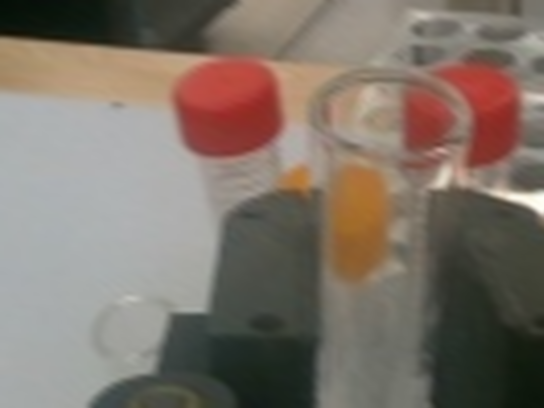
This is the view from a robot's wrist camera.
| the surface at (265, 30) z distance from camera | 2216 mm |
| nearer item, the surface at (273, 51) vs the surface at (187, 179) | The surface at (187, 179) |
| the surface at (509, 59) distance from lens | 312 mm |
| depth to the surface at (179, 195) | 392 mm |
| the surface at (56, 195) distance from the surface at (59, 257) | 47 mm |
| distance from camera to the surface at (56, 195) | 400 mm |
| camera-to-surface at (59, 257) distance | 362 mm |
